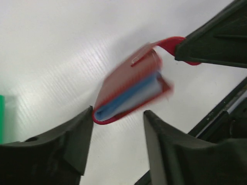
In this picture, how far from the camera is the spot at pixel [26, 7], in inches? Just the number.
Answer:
8.4
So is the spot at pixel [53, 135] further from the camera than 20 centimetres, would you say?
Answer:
no
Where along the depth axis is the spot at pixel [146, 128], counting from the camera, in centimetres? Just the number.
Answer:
13.1
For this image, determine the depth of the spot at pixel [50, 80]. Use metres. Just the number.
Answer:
0.219
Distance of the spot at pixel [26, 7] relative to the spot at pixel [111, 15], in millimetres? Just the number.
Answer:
127
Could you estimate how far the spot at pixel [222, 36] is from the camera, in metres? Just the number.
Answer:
0.127
